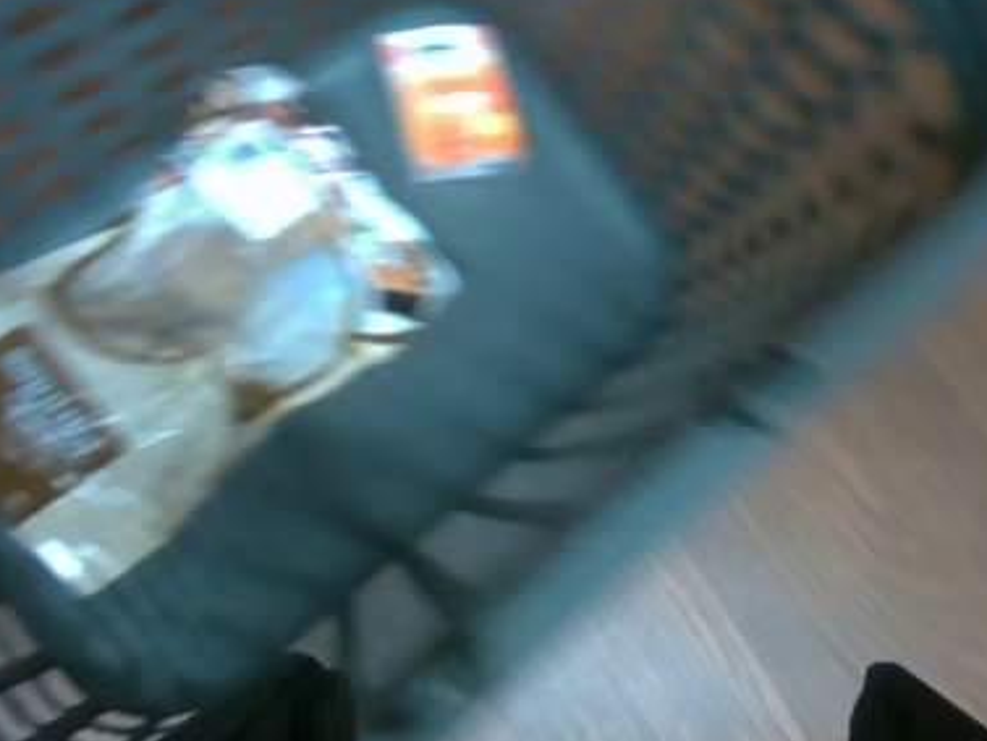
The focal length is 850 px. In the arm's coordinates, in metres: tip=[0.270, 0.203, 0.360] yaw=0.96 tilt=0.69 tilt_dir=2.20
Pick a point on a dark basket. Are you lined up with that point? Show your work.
Dark basket: at (807, 85)
Where the gripper would land, going straight down: (490, 635)
Offset right in the image ~ 0.124 m
Offset up in the image ~ 0.194 m
Image right, in the arm's axes = (cos(yaw), sin(yaw)) = (cos(0.96), sin(0.96)) = (0.574, 0.819)
Image up, in the arm's axes = (-sin(yaw), cos(yaw)) = (-0.819, 0.574)
Move = offset right * image right + offset up * image up = 0.124 * (0.574, 0.819) + 0.194 * (-0.819, 0.574) = (-0.088, 0.213) m
Target = tip + move = (0.270, 0.203) + (-0.088, 0.213) = (0.182, 0.416) m
Length of the move = sqrt((-0.088)**2 + 0.213**2) = 0.230 m
Lined up (within 0.02 m)? 0.230 >= 0.02, so no
